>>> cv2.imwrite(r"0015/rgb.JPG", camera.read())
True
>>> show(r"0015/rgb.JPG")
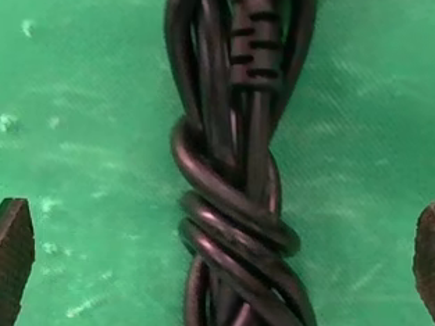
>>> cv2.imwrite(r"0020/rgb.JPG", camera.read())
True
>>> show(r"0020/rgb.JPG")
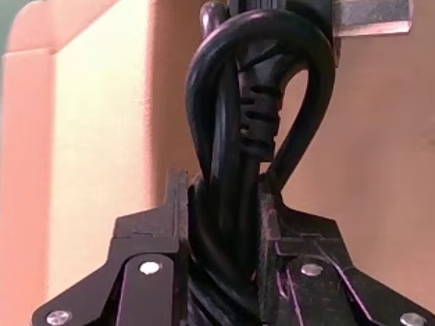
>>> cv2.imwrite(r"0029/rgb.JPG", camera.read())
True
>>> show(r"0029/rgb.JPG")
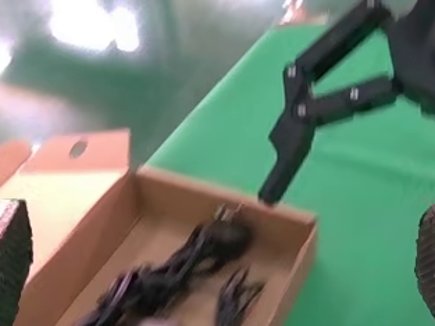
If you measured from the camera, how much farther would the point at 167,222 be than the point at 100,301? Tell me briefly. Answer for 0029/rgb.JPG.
About 9.7 centimetres further away.
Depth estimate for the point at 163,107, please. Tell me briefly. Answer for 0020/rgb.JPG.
About 29.6 centimetres from the camera.
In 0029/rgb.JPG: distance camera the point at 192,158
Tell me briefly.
Depth: 63.4 centimetres.
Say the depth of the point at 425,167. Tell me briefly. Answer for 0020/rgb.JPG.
That's 23.4 centimetres.
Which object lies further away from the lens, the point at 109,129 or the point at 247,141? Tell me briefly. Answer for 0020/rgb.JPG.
It's the point at 109,129.
